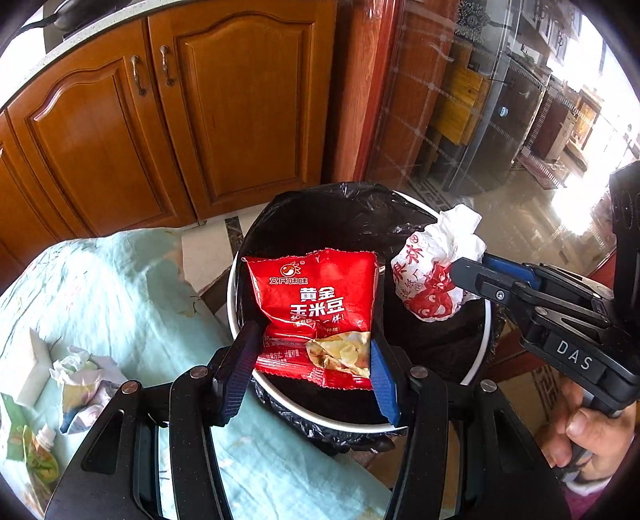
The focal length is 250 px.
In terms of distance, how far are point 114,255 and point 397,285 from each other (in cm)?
26.6

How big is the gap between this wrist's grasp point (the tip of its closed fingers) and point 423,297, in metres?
0.071

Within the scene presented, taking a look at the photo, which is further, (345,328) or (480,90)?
(480,90)

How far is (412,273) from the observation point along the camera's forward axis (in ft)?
0.462

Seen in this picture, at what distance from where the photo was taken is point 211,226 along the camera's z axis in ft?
2.802

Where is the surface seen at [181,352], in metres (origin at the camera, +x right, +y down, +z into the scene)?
(-0.093, 0.066, 0.157)

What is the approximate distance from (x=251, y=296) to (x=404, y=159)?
1.637 feet

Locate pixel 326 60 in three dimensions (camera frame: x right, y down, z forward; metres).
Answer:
(0.049, -0.531, 0.486)

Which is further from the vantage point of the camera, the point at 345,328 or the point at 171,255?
the point at 171,255

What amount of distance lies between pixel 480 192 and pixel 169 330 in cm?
47.6

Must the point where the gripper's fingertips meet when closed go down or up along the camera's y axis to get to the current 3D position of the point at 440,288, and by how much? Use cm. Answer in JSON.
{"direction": "up", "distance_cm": 1.9}

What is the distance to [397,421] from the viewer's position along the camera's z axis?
6.2 cm

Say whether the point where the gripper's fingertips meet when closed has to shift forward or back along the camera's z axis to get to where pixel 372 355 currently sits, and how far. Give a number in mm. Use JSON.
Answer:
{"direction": "back", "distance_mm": 36}

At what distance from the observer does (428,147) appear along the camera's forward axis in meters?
0.415

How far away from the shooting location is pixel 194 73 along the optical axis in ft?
1.330

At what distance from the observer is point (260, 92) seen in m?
0.516

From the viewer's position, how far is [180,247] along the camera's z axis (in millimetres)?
275

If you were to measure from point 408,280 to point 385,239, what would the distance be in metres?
0.109

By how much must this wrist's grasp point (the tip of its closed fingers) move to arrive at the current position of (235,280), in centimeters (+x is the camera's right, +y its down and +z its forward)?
(-4.9, -2.3, 3.1)

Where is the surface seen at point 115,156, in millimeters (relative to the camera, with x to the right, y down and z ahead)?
(-512, -282, 462)

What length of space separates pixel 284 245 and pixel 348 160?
0.614 m

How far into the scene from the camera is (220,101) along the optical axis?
49.6 centimetres

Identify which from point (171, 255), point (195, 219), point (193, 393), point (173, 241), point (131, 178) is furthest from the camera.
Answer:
point (195, 219)

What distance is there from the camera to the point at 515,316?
0.088 meters

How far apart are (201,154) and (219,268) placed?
0.359 m

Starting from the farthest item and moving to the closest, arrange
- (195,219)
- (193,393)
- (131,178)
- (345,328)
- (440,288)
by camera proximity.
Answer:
(195,219) → (131,178) → (440,288) → (345,328) → (193,393)

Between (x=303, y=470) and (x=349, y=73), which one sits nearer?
(x=303, y=470)
